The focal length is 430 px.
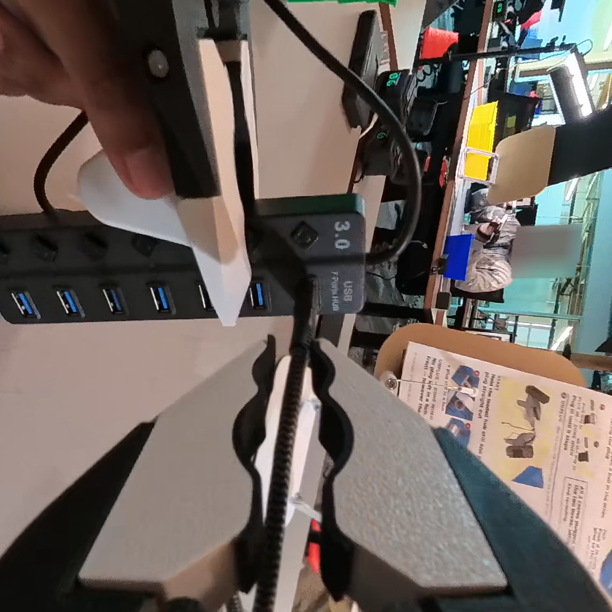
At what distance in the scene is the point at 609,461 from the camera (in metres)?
0.453

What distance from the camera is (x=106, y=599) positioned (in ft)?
0.177

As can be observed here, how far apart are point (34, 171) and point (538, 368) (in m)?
0.478

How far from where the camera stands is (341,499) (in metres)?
0.072

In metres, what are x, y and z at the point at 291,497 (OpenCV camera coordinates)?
(-0.020, 0.262, 0.540)

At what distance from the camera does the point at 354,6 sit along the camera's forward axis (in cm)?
62.3

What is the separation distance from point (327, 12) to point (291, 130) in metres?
0.157

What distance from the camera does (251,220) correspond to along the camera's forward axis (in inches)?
7.00

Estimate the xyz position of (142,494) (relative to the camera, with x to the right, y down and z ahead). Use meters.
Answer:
(-0.030, 0.034, 0.071)

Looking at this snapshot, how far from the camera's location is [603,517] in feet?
1.435

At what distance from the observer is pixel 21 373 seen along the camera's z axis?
0.720 ft

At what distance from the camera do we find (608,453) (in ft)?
1.494

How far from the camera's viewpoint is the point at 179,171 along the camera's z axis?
142 mm

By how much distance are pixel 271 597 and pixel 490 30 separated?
8.811 feet

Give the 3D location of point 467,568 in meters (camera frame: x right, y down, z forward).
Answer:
(0.025, 0.040, 0.060)
